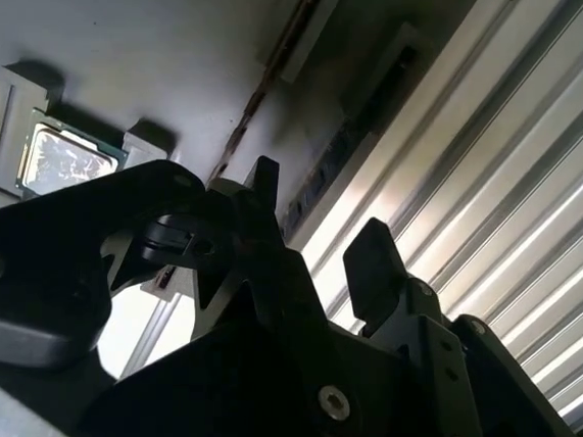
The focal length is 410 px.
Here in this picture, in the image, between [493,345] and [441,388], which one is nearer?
[441,388]

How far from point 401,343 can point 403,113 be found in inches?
4.15

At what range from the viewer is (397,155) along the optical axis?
177mm

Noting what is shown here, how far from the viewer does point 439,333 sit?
92 mm

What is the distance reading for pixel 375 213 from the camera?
7.52 inches

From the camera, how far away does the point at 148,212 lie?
0.303ft

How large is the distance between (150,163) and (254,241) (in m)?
0.04

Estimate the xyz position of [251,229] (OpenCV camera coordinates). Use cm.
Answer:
(-1.0, 0.3, 10.4)

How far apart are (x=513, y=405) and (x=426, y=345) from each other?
2.4 cm

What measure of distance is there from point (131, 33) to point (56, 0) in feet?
0.09

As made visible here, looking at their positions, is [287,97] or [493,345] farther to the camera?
[287,97]

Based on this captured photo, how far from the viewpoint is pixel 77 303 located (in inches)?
2.62

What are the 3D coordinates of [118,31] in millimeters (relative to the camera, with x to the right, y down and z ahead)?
(-63, -68, 148)

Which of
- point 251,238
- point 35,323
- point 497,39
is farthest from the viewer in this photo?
point 497,39

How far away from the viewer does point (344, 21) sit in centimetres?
14.5

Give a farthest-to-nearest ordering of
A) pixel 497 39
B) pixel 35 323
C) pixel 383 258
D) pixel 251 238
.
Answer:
pixel 497 39
pixel 383 258
pixel 251 238
pixel 35 323

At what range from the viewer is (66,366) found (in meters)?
0.06

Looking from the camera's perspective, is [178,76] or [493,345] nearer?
[493,345]

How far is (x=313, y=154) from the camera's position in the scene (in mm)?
168

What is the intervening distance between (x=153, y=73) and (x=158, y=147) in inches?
1.10

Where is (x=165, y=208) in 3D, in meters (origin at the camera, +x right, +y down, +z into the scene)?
(-0.030, -0.002, 0.096)

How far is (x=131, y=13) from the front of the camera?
0.14 metres

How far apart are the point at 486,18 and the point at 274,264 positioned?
0.428 ft
